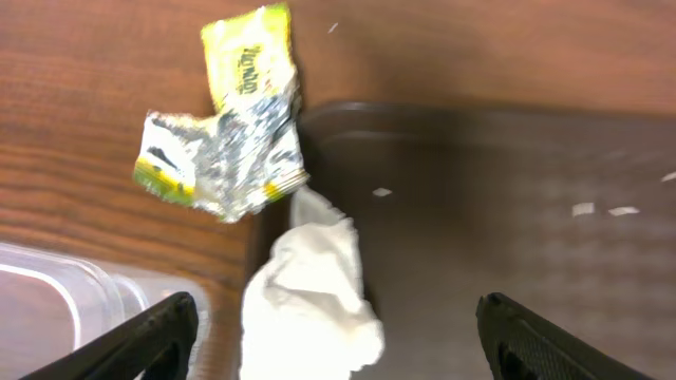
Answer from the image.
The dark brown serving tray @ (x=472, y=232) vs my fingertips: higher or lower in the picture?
Higher
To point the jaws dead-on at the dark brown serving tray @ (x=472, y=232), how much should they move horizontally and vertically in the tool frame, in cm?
Right 7.0 cm, down 2.6 cm
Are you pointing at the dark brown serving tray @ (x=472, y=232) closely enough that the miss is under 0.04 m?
No
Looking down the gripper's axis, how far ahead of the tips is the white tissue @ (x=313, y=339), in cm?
4.2 cm
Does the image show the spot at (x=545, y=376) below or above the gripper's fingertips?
Below
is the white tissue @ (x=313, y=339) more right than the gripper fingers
No
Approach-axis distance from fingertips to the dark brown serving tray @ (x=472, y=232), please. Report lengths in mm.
81 mm
